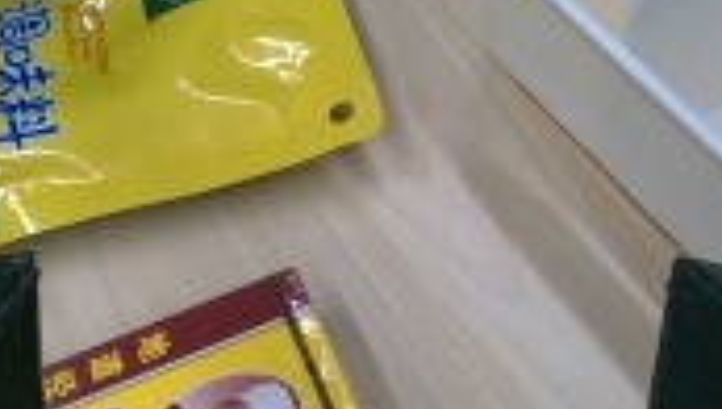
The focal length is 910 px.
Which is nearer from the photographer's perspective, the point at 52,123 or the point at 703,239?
the point at 703,239

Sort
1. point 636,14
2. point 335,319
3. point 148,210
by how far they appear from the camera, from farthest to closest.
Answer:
point 148,210
point 335,319
point 636,14

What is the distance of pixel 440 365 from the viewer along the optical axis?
21.2 centimetres

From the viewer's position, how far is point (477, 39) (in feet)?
0.86

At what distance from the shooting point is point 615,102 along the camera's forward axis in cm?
20.0

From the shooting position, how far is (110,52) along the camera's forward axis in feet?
0.81

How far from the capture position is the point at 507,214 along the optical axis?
0.759 ft

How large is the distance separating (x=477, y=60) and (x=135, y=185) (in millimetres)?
101

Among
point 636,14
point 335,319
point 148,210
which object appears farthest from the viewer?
point 148,210

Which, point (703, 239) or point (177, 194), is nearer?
point (703, 239)

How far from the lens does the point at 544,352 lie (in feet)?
0.69

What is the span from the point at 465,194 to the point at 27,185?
0.367ft

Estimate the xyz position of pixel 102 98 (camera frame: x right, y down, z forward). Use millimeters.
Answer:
(-68, -28, 235)

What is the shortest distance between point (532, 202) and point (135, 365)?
0.347ft

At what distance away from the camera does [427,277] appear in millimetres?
224

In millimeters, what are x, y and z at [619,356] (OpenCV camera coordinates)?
(57, 34, 210)

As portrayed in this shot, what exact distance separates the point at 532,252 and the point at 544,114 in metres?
0.04

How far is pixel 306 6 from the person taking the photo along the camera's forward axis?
254 millimetres

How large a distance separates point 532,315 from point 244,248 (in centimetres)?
7.3

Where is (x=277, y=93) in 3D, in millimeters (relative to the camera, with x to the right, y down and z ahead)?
(-22, -29, 237)

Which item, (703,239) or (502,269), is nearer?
(703,239)

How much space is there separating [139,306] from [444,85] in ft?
0.34

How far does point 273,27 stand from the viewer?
0.25 metres
